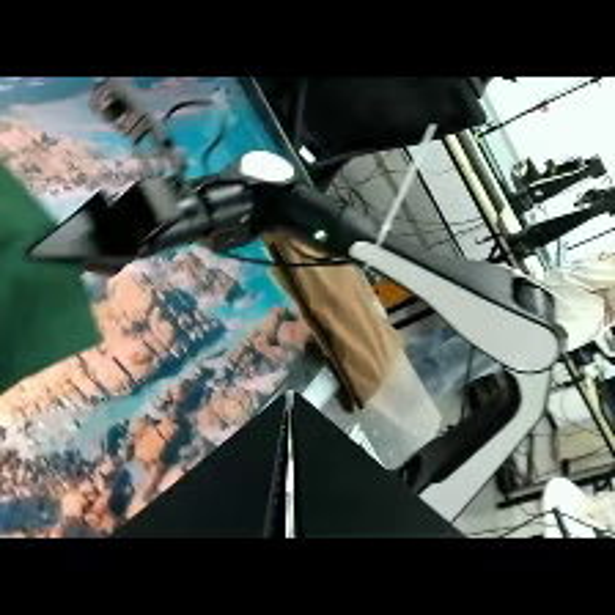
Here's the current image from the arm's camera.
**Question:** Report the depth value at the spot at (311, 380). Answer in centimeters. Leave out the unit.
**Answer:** 95.4

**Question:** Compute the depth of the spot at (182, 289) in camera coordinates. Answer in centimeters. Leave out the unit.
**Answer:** 79.3

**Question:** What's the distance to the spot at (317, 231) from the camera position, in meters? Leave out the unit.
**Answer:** 0.593

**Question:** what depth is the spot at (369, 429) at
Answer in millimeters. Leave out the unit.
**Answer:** 1031

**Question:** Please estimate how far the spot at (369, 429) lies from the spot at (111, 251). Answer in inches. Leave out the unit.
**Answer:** 25.2

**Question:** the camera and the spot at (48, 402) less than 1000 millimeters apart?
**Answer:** Yes

